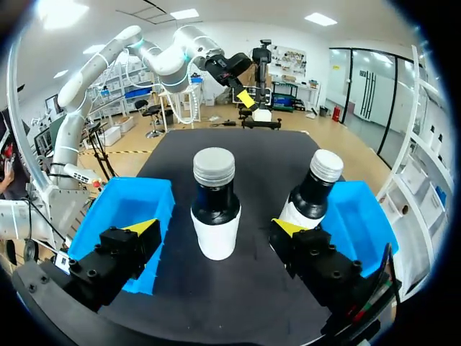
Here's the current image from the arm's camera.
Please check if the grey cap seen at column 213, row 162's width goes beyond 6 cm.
no
